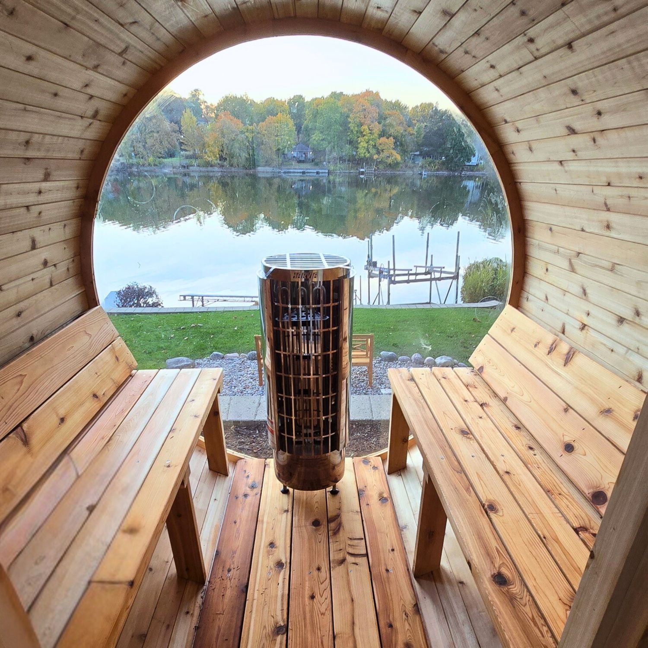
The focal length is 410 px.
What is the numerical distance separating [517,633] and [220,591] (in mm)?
1312

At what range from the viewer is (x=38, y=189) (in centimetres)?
182

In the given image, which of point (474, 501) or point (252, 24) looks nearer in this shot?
point (474, 501)

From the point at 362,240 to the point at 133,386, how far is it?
1546 millimetres

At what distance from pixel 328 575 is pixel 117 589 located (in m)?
1.09

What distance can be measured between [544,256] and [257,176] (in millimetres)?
1668

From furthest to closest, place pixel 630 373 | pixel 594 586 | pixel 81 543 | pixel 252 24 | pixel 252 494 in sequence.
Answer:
pixel 252 494 → pixel 252 24 → pixel 630 373 → pixel 81 543 → pixel 594 586

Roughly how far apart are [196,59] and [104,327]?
4.84ft

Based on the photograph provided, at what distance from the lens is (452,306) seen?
8.56ft

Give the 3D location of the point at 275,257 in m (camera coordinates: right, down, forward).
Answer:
(-0.24, -0.33, 2.04)

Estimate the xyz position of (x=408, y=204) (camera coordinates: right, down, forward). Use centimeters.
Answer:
(50, -72, 248)

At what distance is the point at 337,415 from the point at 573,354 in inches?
44.9

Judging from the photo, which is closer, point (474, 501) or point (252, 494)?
point (474, 501)

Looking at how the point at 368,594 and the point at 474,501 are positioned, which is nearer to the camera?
the point at 474,501

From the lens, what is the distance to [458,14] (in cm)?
158

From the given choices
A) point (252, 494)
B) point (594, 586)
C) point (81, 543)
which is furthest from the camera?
point (252, 494)

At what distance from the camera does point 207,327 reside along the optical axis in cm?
263

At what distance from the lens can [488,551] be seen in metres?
1.29

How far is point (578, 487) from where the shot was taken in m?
1.51

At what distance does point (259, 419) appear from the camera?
9.09 feet

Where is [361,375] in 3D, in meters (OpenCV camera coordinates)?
(0.25, 0.34, 2.71)

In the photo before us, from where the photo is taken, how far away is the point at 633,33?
120 cm

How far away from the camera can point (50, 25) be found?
1322 millimetres
